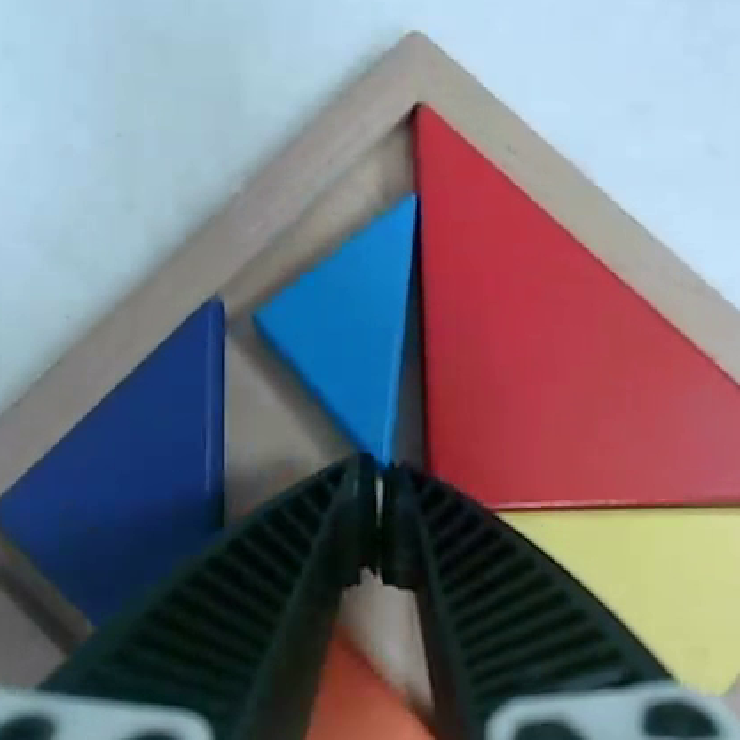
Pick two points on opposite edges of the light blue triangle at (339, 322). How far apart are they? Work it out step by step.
True size ≈ 2.4 cm
Opposite edges: (256, 313), (402, 329)
Apparent size = √((402 − 256)² + (329 − 313)²) = 147 px
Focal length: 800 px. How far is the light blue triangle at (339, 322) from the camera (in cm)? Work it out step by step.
Distance from the camera = focal length × true size / apparent size = 800 × 2.4 / 147 = 13.1 cm
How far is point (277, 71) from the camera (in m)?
0.15
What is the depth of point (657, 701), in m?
0.08
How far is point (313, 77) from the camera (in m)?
0.15
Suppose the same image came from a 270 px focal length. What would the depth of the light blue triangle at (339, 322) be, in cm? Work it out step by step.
Distance from the camera = focal length × true size / apparent size = 270 × 2.4 / 147 = 4.4 cm
